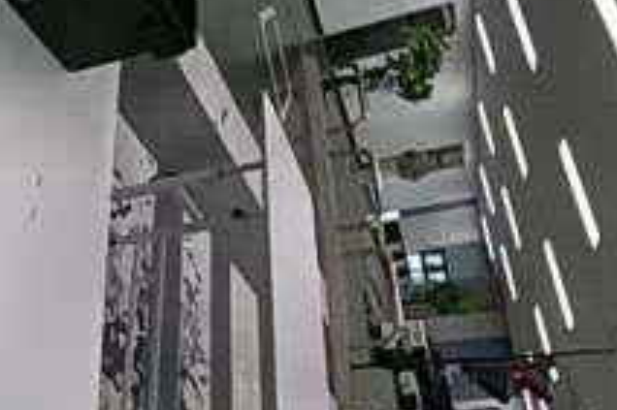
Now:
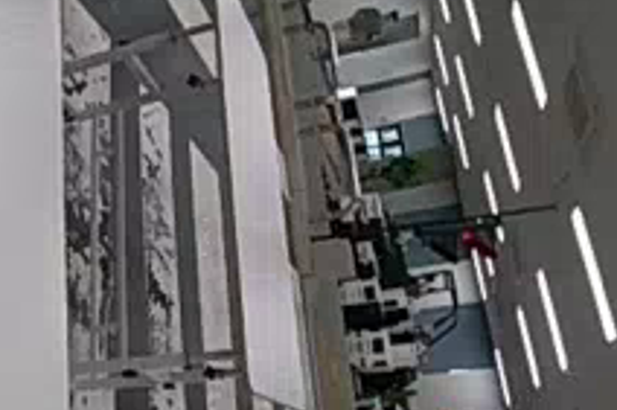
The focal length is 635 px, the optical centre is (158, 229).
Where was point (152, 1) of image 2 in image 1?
[201, 127]
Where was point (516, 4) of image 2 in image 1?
[564, 143]
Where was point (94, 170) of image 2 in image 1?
[133, 294]
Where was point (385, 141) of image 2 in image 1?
[429, 265]
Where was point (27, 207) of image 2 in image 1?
[61, 395]
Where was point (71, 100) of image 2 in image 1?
[115, 224]
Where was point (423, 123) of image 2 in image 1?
[468, 250]
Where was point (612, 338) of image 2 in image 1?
out of view
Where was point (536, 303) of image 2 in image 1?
out of view
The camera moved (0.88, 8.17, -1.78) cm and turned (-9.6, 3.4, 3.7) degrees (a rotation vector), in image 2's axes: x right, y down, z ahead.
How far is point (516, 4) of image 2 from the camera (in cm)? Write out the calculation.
Match in image 1: (564, 143)
Lens distortion: small
Corrected for the turn = (564, 143) rotated by (9.6, -3.4, -3.7) degrees = (518, 11)
Shift in y = 11 - 4 = 7 px, too small to triangulate
Estimated depth ≈ 682.4 cm
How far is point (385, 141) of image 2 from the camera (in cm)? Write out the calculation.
Match in image 1: (429, 265)
Lens distortion: small
Corrected for the turn = (429, 265) rotated by (9.6, -3.4, -3.7) degrees = (385, 143)
Shift in y = 143 - 141 = 2 px, too small to triangulate
Estimated depth ≈ 1121.6 cm
